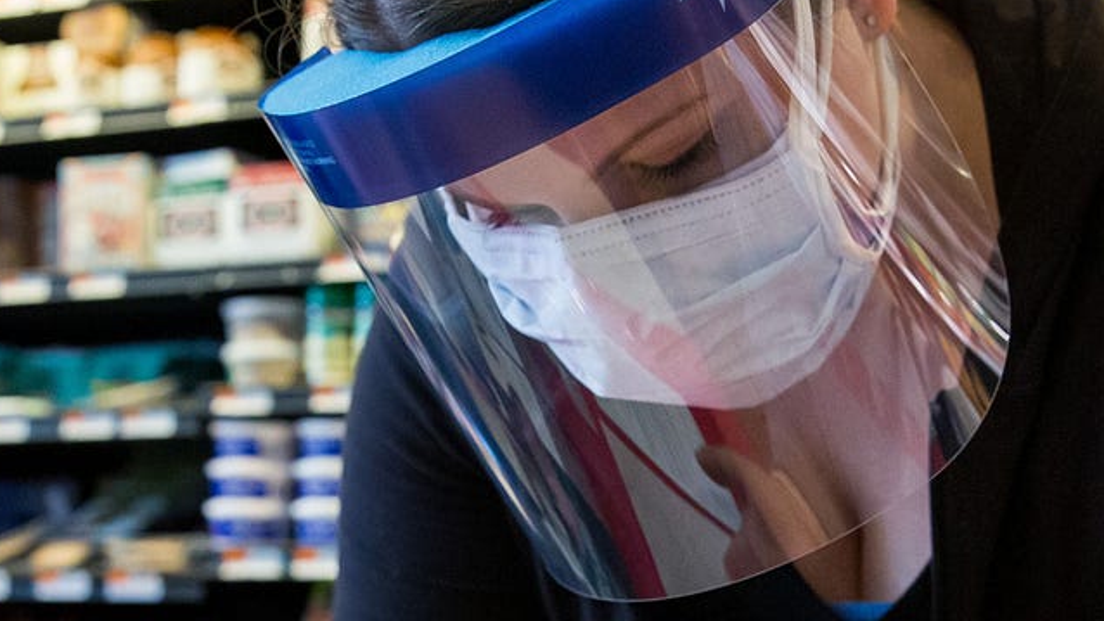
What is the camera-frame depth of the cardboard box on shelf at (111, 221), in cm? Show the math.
Opposite edges: (105, 155), (105, 272)
Real size across the line of sight ≈ 23.8 cm
Size in the image = 272 − 155 = 117 px
Focal length ≈ 1780 px
Distance from the camera = focal length × real size ÷ size in the image = 1780 × 23.8 ÷ 117 = 362.1 cm
